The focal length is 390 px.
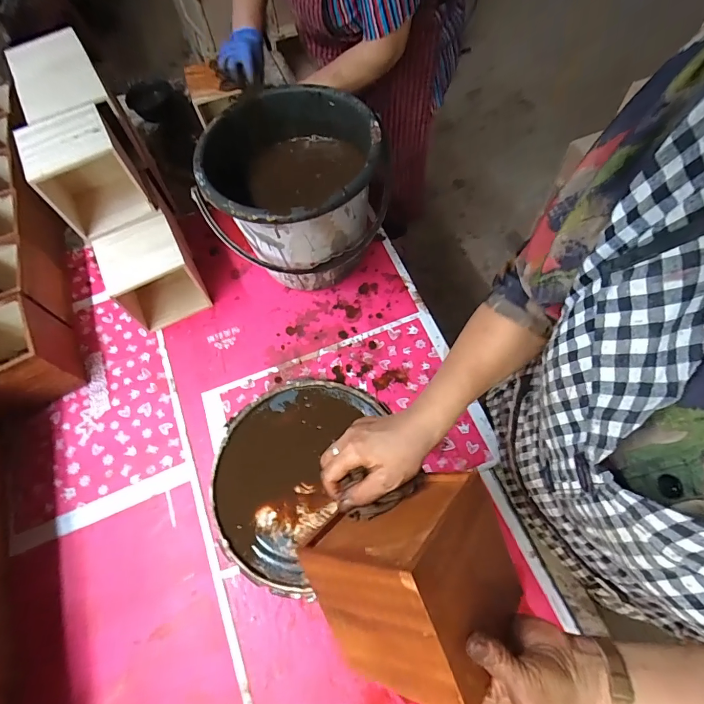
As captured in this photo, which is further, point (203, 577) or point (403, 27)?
point (403, 27)

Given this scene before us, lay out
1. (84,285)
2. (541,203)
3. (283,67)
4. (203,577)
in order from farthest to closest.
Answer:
1. (541,203)
2. (283,67)
3. (84,285)
4. (203,577)

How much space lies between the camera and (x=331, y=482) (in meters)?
0.371

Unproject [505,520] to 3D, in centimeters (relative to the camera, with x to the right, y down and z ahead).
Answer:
(21.0, 23.1, 54.0)

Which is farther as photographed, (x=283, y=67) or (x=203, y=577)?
(x=283, y=67)

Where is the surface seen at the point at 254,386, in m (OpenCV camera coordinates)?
(-0.165, 0.058, 0.668)

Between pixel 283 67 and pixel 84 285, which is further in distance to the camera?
pixel 283 67

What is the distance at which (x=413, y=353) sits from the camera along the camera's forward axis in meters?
0.666

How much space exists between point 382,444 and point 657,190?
267mm

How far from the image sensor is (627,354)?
230mm

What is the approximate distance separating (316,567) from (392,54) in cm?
83.7

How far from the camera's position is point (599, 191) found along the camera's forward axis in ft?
0.851

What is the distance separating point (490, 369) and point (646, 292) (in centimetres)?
17.7

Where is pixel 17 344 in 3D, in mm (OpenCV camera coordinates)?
(-576, -14, 677)

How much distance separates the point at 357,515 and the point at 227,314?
1.567 feet

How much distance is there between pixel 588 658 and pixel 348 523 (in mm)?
209

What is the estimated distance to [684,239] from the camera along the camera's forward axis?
199 millimetres

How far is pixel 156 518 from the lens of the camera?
58.1 cm

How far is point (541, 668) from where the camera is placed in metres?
0.285

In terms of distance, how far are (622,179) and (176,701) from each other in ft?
2.307

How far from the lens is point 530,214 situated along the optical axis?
1.725m

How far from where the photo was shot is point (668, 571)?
21.9 centimetres

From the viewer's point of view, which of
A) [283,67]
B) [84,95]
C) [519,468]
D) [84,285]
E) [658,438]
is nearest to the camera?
[658,438]
